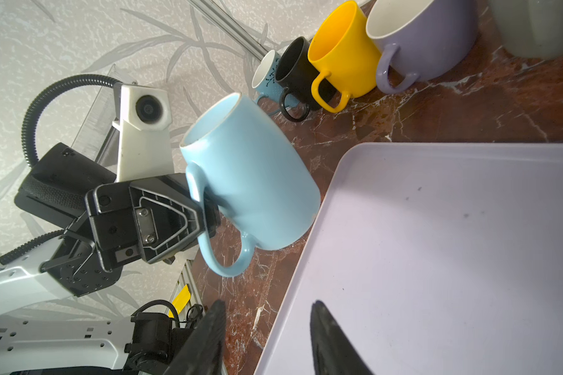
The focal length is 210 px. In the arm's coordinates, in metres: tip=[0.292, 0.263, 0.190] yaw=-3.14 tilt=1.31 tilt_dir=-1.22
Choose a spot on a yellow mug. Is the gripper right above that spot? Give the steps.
Yellow mug: at (344, 55)
Spot straight below the gripper: (426, 336)
Gap right in the image: about 0.059 m, ignoring height (the point only appears left of the landing spot because of the viewpoint)
Gap up in the image: about 0.283 m
Image right, in the arm's axes = (cos(yaw), sin(yaw)) = (cos(-3.14), sin(-3.14)) = (-1.000, -0.002)
Image up, in the arm's axes = (-sin(yaw), cos(yaw)) = (0.002, -1.000)
Move = gap right * image right + gap up * image up = 0.059 * (-1.000, -0.002) + 0.283 * (0.002, -1.000) = (-0.058, -0.283) m
Goal = tip + move = (0.292, 0.263) + (-0.058, -0.283) = (0.234, -0.020) m
Length of the move = sqrt((-0.058)^2 + (-0.283)^2) = 0.289 m
Lined up (within 0.02 m)? 0.289 >= 0.02, so no
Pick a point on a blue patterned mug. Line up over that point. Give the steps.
Blue patterned mug: at (265, 83)
Spot straight below the gripper: (426, 336)
Gap right in the image: about -0.084 m
Gap up in the image: about 0.418 m
Image right, in the arm's axes = (cos(yaw), sin(yaw)) = (cos(-3.14), sin(-3.14)) = (-1.000, -0.002)
Image up, in the arm's axes = (-sin(yaw), cos(yaw)) = (0.002, -1.000)
Move = gap right * image right + gap up * image up = -0.084 * (-1.000, -0.002) + 0.418 * (0.002, -1.000) = (0.085, -0.418) m
Goal = tip + move = (0.292, 0.263) + (0.085, -0.418) = (0.377, -0.155) m
Length of the move = sqrt(0.085^2 + (-0.418)^2) = 0.427 m
Already lined up (within 0.02 m)? 0.427 >= 0.02, so no
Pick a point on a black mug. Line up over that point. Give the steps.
Black mug: at (296, 73)
Spot straight below the gripper: (426, 336)
Gap right in the image: about -0.012 m
Gap up in the image: about 0.350 m
Image right, in the arm's axes = (cos(yaw), sin(yaw)) = (cos(-3.14), sin(-3.14)) = (-1.000, -0.002)
Image up, in the arm's axes = (-sin(yaw), cos(yaw)) = (0.002, -1.000)
Move = gap right * image right + gap up * image up = -0.012 * (-1.000, -0.002) + 0.350 * (0.002, -1.000) = (0.013, -0.350) m
Goal = tip + move = (0.292, 0.263) + (0.013, -0.350) = (0.305, -0.087) m
Length of the move = sqrt(0.013^2 + (-0.350)^2) = 0.350 m
Already lined up (within 0.02 m)? 0.350 >= 0.02, so no
